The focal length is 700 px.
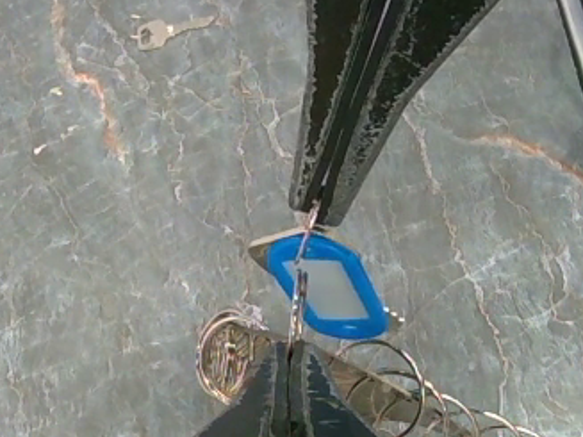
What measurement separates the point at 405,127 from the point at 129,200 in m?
0.162

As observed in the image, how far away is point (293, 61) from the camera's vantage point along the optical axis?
43.5 centimetres

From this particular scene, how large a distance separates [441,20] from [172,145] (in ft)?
1.074

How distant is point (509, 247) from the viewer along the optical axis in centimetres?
33.8

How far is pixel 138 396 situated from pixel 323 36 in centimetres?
26.6

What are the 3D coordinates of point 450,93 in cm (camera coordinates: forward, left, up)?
(39.4, -8.8, 6.9)

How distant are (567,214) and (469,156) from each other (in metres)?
0.060

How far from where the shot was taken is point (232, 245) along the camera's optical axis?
1.229ft

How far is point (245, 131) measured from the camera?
415mm

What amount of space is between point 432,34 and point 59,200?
13.73 inches

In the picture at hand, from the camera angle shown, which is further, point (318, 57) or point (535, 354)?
point (535, 354)

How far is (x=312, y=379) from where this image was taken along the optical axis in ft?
0.401

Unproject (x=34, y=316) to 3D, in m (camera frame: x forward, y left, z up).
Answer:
(0.380, 0.140, -0.054)

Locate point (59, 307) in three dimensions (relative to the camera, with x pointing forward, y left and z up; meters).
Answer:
(0.379, 0.126, -0.049)

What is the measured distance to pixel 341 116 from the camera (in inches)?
5.00

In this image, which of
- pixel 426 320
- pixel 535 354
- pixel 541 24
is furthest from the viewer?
pixel 541 24

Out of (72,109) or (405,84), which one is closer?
(405,84)

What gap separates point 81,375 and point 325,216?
0.250m

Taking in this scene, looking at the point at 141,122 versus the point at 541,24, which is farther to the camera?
the point at 141,122

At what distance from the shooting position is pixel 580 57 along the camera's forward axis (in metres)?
0.385

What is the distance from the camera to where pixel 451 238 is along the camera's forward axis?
13.67 inches

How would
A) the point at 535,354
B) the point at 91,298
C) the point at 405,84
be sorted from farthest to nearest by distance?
the point at 91,298 > the point at 535,354 > the point at 405,84

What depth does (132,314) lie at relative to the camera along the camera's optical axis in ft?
1.202
